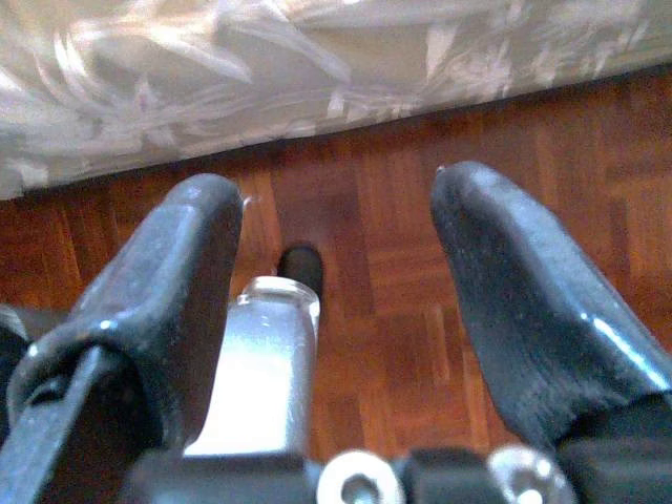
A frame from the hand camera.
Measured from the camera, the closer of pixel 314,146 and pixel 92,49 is pixel 92,49.
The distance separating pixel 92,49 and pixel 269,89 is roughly 16 cm.
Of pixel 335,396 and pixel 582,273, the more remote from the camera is pixel 335,396.
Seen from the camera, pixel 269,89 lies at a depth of 43 cm.
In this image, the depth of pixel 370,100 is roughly 49 cm.
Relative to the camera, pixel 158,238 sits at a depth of 6 cm.
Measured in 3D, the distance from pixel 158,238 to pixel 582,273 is 6 cm.
